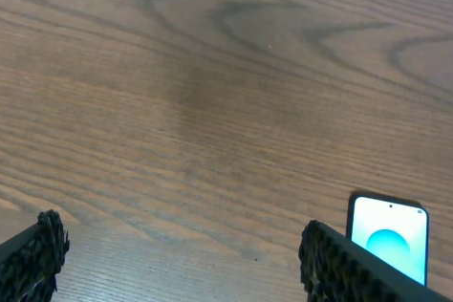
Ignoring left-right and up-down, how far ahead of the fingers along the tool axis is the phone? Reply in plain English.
160 millimeters from the fingertips.

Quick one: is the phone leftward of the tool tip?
no

